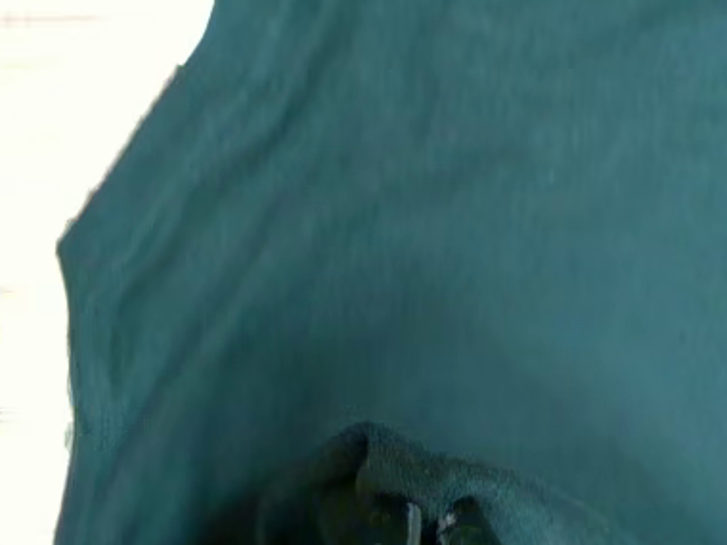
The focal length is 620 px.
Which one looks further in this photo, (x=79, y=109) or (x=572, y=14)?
(x=572, y=14)

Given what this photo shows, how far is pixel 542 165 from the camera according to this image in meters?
0.23

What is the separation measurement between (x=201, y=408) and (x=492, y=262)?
4.40 inches

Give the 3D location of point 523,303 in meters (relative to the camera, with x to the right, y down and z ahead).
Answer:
(0.059, 0.011, 0.224)

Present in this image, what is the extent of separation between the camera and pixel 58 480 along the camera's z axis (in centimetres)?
19.2

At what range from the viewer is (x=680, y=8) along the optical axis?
237 millimetres

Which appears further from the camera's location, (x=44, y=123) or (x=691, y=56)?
(x=691, y=56)

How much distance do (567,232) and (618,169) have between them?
32 millimetres

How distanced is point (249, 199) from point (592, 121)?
130 millimetres

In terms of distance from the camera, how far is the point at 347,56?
22.8cm

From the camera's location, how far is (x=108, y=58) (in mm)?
217

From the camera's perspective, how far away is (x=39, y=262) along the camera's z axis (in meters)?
0.20

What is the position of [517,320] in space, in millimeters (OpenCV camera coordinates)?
(57, 18, 223)

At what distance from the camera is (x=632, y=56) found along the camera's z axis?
0.23 m

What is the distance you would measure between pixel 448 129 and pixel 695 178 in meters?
0.10

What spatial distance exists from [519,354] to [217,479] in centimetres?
11.1

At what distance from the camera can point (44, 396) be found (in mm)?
196

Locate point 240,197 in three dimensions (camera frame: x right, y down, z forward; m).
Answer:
(-0.041, -0.025, 0.218)

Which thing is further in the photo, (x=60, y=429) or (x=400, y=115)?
(x=400, y=115)

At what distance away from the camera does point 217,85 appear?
0.22m

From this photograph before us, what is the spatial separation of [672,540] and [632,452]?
3.4cm
